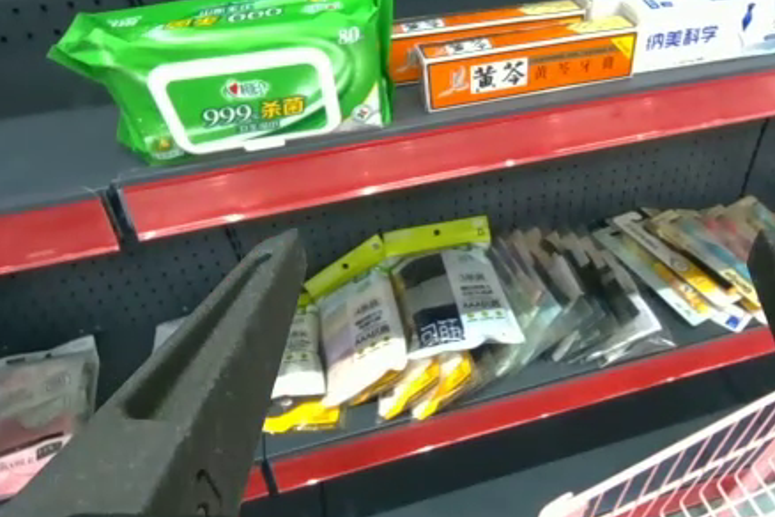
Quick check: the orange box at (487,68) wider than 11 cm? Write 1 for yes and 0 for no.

0

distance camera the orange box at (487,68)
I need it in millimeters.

~461 mm

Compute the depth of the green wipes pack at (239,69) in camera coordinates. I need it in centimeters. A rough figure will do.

~38 cm

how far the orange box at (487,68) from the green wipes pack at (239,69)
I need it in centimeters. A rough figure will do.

~18 cm

